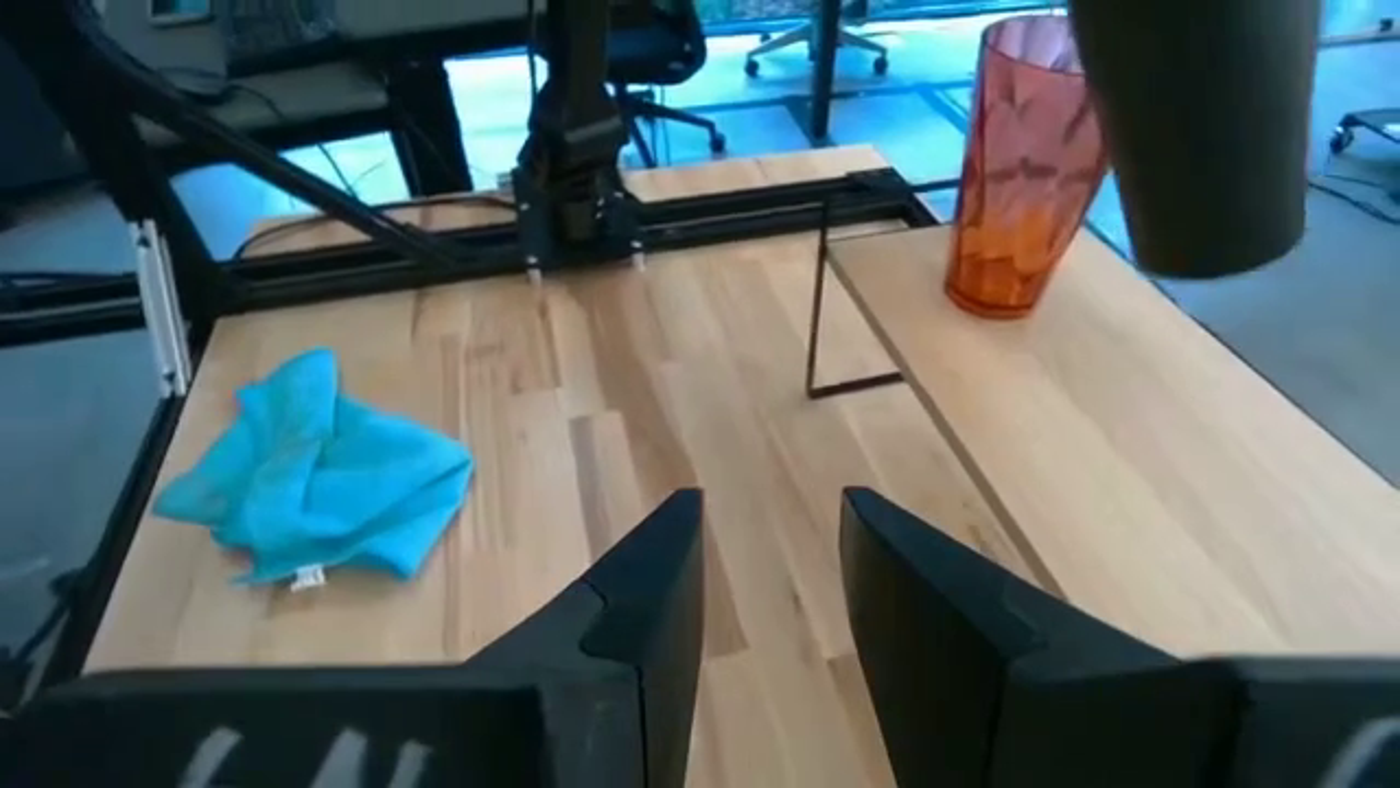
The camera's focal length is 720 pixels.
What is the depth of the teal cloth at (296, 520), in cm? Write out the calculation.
Actual size ≈ 13.8 cm
Edges: (253, 582), (373, 412)
Size in the image = √((373 − 253)² + (582 − 412)²) = 208 px
Distance = focal length × actual size / size in the image = 720 × 13.8 / 208 = 47.8 cm
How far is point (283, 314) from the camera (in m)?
0.699
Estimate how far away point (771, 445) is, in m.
0.576
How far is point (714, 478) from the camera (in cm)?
55.1
